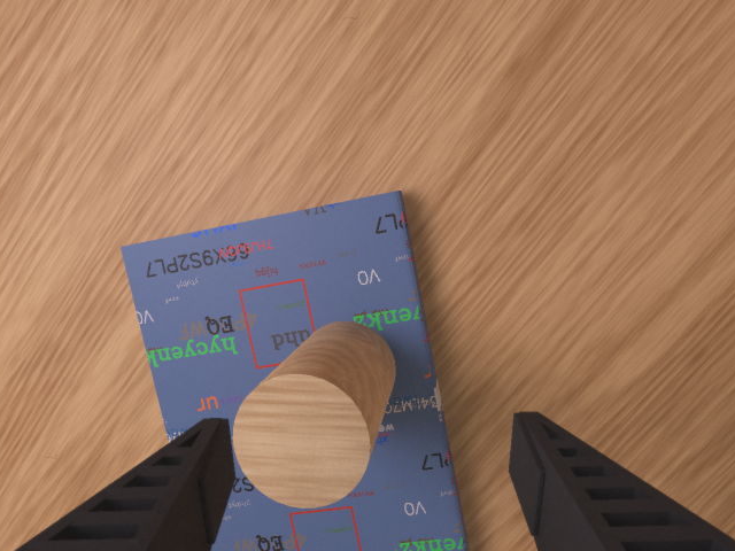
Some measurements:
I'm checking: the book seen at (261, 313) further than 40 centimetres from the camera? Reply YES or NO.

NO

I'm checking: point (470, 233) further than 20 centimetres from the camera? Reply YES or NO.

YES

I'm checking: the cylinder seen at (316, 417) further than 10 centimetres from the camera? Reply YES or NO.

YES

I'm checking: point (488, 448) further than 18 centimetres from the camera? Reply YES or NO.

YES

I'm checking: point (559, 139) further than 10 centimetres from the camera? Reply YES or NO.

YES

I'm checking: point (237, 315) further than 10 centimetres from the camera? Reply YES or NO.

YES

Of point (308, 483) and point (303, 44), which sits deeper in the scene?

point (303, 44)

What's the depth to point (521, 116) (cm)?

24

